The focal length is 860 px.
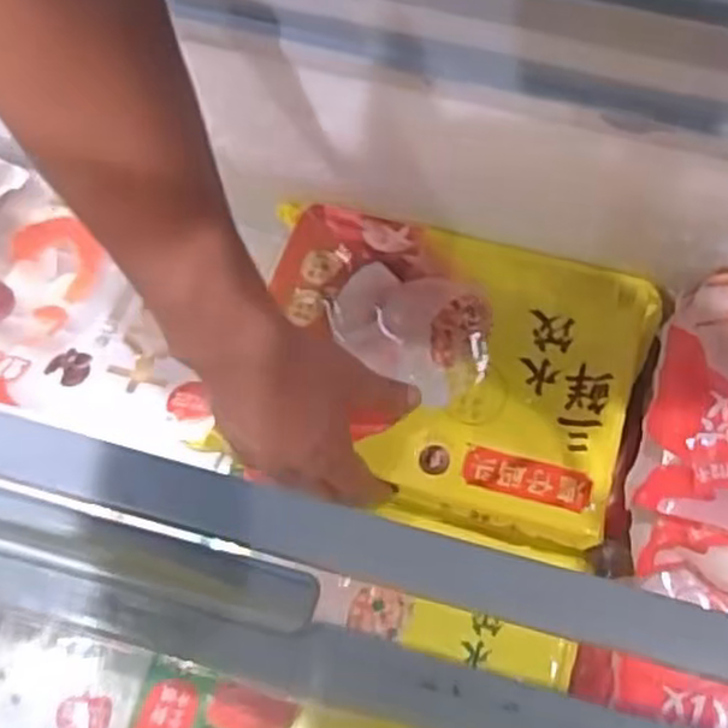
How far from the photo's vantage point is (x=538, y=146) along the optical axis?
51.8cm

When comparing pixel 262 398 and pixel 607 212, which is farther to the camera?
pixel 607 212

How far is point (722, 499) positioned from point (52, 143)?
404 millimetres

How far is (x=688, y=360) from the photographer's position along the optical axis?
53.2 centimetres

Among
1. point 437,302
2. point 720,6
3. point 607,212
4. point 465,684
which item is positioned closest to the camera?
point 465,684

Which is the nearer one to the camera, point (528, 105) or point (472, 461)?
point (528, 105)

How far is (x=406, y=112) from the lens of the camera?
1.743ft

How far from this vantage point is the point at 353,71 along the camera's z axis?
1.689 ft

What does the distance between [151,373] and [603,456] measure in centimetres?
34.1

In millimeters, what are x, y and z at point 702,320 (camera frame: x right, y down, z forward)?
(219, -28, 538)

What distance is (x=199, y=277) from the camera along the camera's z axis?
16.75 inches

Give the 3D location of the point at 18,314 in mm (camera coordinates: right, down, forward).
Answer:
(-262, -38, 698)

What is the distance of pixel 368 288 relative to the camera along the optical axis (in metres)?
0.637

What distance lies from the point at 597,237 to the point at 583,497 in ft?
0.592

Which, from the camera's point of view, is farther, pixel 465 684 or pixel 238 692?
pixel 238 692

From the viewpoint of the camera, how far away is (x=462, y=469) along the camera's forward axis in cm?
57.7

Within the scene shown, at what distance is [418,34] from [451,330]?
21.3cm

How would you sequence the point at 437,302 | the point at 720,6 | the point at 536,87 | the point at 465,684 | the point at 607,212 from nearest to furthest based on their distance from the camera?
the point at 465,684 < the point at 720,6 < the point at 536,87 < the point at 607,212 < the point at 437,302

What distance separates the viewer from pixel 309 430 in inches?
20.04

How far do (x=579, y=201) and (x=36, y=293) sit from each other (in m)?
0.426

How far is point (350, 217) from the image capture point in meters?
0.656

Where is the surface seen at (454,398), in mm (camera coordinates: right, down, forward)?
(64, 24, 596)

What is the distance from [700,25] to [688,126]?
60 millimetres
